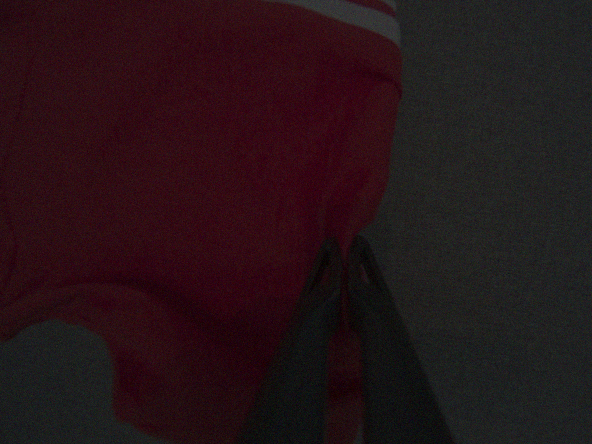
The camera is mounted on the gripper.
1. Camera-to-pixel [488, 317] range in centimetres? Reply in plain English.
Close to 14.4 cm.
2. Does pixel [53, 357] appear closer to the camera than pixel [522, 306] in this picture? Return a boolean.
false
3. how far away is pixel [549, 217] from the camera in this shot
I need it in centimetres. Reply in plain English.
Depth: 13.8 cm.
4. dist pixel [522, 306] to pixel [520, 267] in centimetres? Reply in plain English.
2.1 cm or so.
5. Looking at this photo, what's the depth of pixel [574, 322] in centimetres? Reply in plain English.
It's roughly 13.9 cm from the lens.
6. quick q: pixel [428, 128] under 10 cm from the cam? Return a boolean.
false
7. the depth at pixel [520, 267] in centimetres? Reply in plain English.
Around 14.1 cm.
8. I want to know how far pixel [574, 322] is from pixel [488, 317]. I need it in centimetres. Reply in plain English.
4.7 cm
